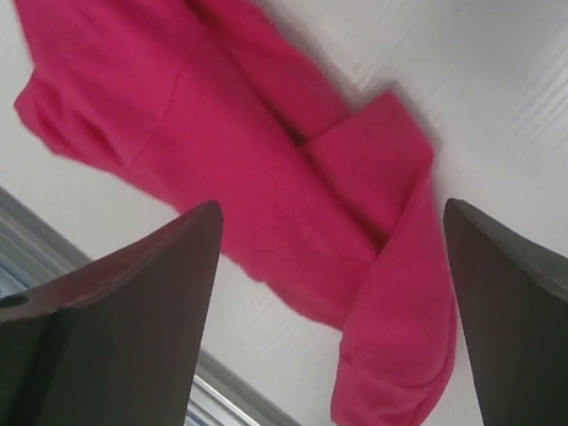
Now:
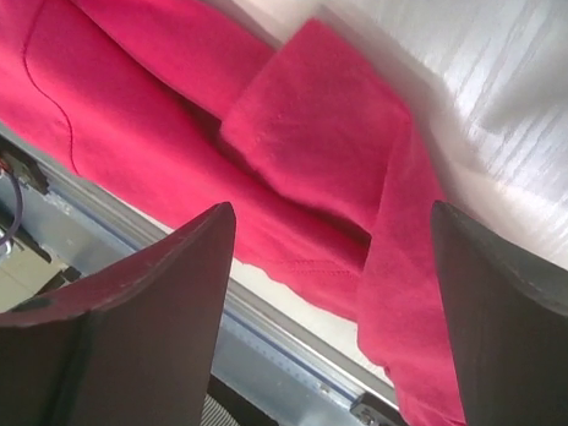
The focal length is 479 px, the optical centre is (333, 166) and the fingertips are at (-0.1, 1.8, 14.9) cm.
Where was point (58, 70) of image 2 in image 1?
[204, 83]
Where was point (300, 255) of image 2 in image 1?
[318, 249]
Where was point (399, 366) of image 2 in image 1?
[370, 344]
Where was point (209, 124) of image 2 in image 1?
[299, 140]
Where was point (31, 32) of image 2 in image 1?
[192, 53]
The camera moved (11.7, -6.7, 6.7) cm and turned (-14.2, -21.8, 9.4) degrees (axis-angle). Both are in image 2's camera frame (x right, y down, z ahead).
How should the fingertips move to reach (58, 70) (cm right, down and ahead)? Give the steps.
Same point in image 1: (204, 83)
Lens distortion: small
Corrected for the turn = (204, 83) rotated by (14.2, 21.8, -9.4) degrees = (365, -34)
Parallax in x = 365 - 58 = 307 px
Pixels from centre = 365 - 333 = 32 px
Depth = (focal length * move right - pixels from centre * move ahead) / parallax = (479 * 11.7 - 32 * 6.7) / 307 = (5604.3 - 214.4) / 307 = 5389.9 / 307 = 17.6 cm
Right of the camera = (x - centre x) * depth / focal length = (58 - 333) * 17.6 / 479 = -10.1 cm
Down from the camera = (y - centre y) * depth / focal length = (70 - 166) * 17.6 / 479 = -3.5 cm
Offset = (right, down, depth) - fingertips = (-10.1, -3.5, 17.6) - (-0.1, 1.8, 14.9) = (-10.0, -5.3, 2.7) cm
Between the fingers? no
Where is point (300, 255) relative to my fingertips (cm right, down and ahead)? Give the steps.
Same point in image 1: (318, 249)
Lens distortion: small
Corrected for the turn = (318, 249) rotated by (14.2, 21.8, -9.4) degrees = (511, 116)
Parallax in x = 511 - 300 = 211 px
Pixels from centre = 511 - 333 = 178 px
Depth = (focal length * move right - pixels from centre * move ahead) / parallax = (479 * 11.7 - 178 * 6.7) / 211 = (5604.3 - 1192.6) / 211 = 4411.7 / 211 = 20.9 cm
Right of the camera = (x - centre x) * depth / focal length = (300 - 333) * 20.9 / 479 = -1.4 cm
Down from the camera = (y - centre y) * depth / focal length = (255 - 166) * 20.9 / 479 = 3.9 cm
Offset = (right, down, depth) - fingertips = (-1.4, 3.9, 20.9) - (-0.1, 1.8, 14.9) = (-1.3, 2.1, 6.0) cm
Between the fingers? no
